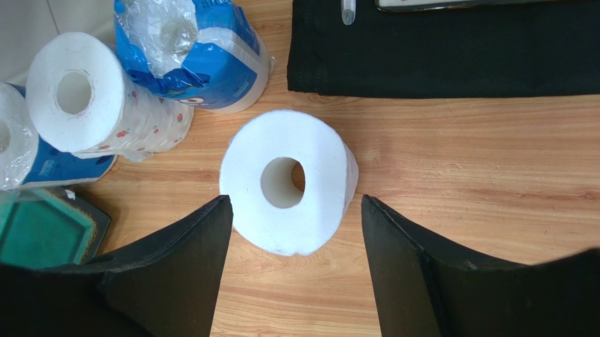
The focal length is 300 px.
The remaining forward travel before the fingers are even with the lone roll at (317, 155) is 70 mm.
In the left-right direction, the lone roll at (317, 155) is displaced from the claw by 16 mm right.
